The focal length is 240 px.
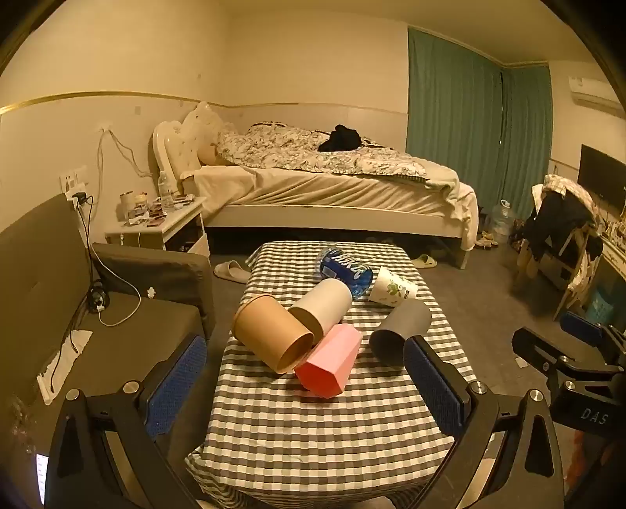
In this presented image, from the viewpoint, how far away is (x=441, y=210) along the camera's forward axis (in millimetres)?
1317

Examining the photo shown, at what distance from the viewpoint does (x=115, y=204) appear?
3.044 feet

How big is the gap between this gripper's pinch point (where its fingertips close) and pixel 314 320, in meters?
0.206

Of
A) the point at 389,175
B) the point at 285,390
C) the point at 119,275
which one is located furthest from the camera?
the point at 389,175

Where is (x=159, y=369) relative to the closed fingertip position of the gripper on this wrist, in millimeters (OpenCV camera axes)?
(-55, 4, -56)

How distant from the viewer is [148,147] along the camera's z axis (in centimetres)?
109.8

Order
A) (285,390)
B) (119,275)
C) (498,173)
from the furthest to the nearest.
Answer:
(498,173) > (119,275) > (285,390)

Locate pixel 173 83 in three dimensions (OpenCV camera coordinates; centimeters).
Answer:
(-93.3, -131.9, 115.0)

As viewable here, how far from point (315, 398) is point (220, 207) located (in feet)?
4.262

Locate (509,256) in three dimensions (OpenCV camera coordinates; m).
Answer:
(2.071, -0.123, 1.771)

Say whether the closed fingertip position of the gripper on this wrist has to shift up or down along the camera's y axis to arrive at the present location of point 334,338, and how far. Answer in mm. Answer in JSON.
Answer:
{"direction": "down", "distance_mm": 58}

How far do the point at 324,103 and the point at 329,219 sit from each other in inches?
70.23

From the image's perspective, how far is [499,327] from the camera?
1012 millimetres

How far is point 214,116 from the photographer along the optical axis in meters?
1.798

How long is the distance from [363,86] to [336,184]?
183.8 cm

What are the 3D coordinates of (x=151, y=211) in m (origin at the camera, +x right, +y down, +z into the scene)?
(-0.766, -0.285, 1.011)

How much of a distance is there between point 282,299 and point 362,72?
2834 mm

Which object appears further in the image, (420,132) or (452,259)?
(420,132)

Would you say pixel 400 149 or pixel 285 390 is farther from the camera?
pixel 400 149

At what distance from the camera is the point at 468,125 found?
216.3 centimetres

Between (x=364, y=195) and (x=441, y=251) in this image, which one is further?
(x=441, y=251)

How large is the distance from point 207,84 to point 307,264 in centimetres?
222.7

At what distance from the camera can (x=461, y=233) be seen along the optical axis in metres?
1.370

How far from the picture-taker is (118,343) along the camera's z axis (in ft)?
1.796

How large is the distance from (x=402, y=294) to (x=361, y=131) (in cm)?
260.7

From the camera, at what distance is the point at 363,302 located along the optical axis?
0.454 m

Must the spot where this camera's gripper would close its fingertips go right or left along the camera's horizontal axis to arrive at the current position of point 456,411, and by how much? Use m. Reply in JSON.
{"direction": "right", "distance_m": 0.050}
